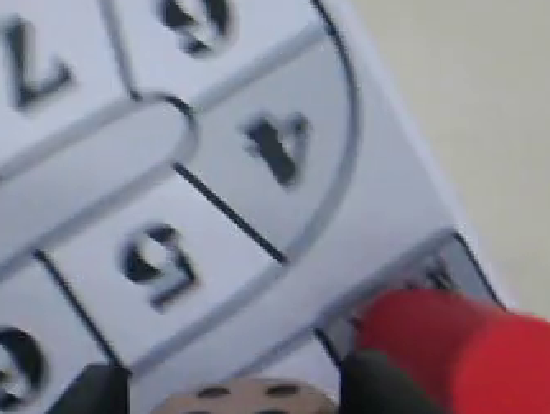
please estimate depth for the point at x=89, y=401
9.8cm
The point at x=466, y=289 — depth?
25.4cm
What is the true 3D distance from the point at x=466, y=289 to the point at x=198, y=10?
11.6cm
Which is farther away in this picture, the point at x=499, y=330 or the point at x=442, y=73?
the point at x=442, y=73
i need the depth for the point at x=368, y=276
24.3cm
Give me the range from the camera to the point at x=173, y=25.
22.2cm
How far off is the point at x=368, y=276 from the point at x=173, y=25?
9.2cm
